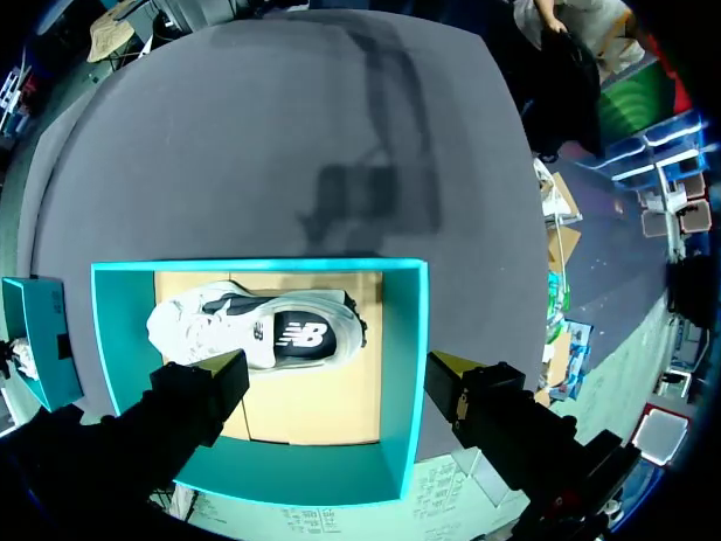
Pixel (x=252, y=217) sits 31.8 cm from the camera.
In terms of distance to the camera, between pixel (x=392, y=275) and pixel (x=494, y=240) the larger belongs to pixel (x=494, y=240).
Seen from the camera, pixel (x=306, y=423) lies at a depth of 32.1 cm.
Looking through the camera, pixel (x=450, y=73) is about 36.3 cm away.
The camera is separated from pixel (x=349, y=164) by 33.6 cm.
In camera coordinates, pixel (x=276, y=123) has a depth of 32.1 cm.
